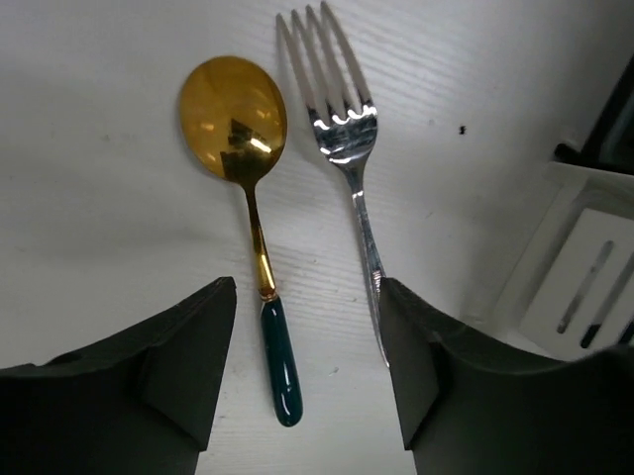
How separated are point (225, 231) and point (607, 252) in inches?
7.11

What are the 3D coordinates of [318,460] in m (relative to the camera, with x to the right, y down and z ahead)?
(-0.001, 0.134, 0.238)

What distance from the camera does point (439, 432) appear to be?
7.3cm

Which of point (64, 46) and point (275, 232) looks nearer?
point (64, 46)

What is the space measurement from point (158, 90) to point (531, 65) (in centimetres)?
17.0

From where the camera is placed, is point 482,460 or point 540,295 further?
point 540,295

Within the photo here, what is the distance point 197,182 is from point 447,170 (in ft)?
0.390

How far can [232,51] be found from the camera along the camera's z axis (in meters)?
0.146

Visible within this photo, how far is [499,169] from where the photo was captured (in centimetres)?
20.1

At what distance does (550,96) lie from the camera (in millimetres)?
195

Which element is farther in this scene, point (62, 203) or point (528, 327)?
point (528, 327)

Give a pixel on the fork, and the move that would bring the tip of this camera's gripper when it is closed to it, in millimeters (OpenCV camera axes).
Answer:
(342, 129), offset (15, -63, 9)

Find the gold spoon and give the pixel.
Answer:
[233, 119]

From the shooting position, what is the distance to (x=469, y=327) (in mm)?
93

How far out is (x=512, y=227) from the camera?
0.715 feet

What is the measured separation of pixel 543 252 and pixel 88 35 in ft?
0.778

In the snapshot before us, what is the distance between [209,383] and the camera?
0.113m

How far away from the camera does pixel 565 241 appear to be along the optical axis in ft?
0.683

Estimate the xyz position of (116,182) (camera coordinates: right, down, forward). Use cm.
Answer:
(-8.0, -2.4, 15.1)
